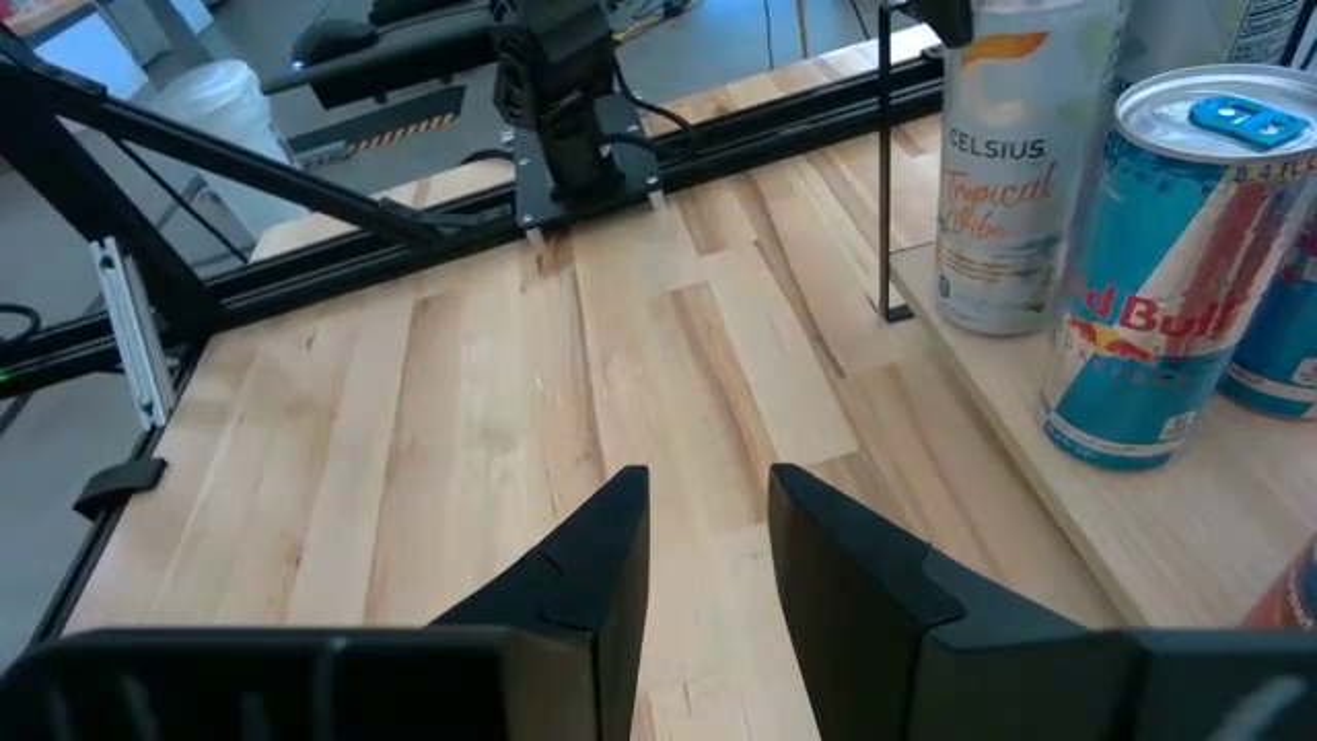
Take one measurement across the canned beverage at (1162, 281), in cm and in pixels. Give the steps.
True size ≈ 13.7 cm
Opposite edges: (1091, 460), (1248, 66)
Size in the image = √((1248 − 1091)² + (460 − 66)²) = 424 px
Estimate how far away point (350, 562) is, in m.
0.373
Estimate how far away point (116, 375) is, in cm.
58.7
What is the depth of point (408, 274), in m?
0.579
